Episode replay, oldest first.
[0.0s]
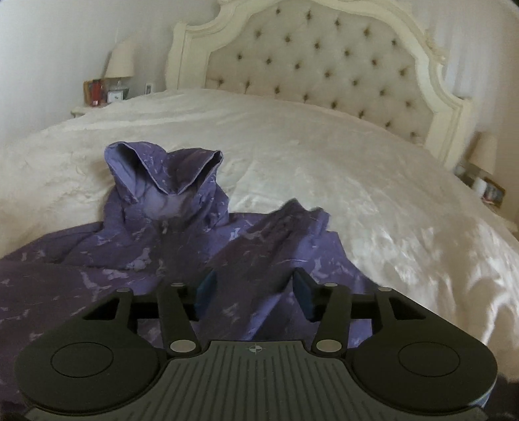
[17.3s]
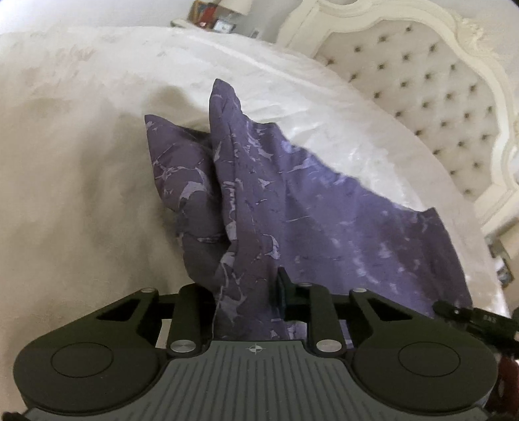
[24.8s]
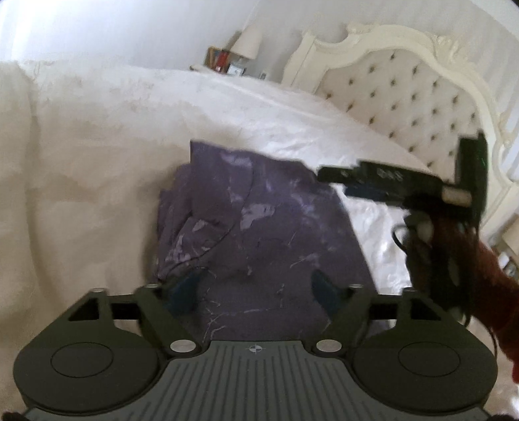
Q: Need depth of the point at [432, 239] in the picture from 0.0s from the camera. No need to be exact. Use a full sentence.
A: The point at [432, 239] in the picture from 0.0s lies at roughly 0.42 metres from the camera.
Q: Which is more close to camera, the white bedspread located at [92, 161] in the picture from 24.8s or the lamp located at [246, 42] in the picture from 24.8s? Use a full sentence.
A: Of the white bedspread located at [92, 161] in the picture from 24.8s and the lamp located at [246, 42] in the picture from 24.8s, the shallower in depth is the white bedspread.
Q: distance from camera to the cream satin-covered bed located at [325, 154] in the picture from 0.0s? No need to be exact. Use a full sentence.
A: From the lens, the cream satin-covered bed located at [325, 154] in the picture from 0.0s is about 0.72 metres away.
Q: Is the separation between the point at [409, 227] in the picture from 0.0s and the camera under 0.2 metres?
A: no
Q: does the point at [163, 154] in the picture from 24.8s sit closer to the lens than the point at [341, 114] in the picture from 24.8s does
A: yes
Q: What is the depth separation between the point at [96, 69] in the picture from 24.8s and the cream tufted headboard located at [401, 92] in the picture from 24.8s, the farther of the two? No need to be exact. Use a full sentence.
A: The cream tufted headboard located at [401, 92] in the picture from 24.8s sits deeper in the scene than the point at [96, 69] in the picture from 24.8s, by 0.74 metres.
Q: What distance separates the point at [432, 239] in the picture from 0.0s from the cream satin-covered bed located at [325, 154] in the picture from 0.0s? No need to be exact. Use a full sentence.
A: The straight-line distance between the point at [432, 239] in the picture from 0.0s and the cream satin-covered bed located at [325, 154] in the picture from 0.0s is 0.41 metres.
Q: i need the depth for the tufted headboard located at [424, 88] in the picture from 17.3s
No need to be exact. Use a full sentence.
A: The tufted headboard located at [424, 88] in the picture from 17.3s lies at roughly 0.94 metres from the camera.
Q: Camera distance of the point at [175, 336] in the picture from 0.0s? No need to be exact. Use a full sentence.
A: The distance from the camera to the point at [175, 336] in the picture from 0.0s is 0.06 metres.
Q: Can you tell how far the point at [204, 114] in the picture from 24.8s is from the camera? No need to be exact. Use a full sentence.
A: Measured from the camera, the point at [204, 114] in the picture from 24.8s is 0.48 metres away.
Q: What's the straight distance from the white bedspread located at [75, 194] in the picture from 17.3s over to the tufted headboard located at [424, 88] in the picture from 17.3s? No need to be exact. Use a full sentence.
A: The straight-line distance between the white bedspread located at [75, 194] in the picture from 17.3s and the tufted headboard located at [424, 88] in the picture from 17.3s is 1.41 metres.
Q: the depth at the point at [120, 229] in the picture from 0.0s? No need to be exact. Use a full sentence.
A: Measured from the camera, the point at [120, 229] in the picture from 0.0s is 0.28 metres away.
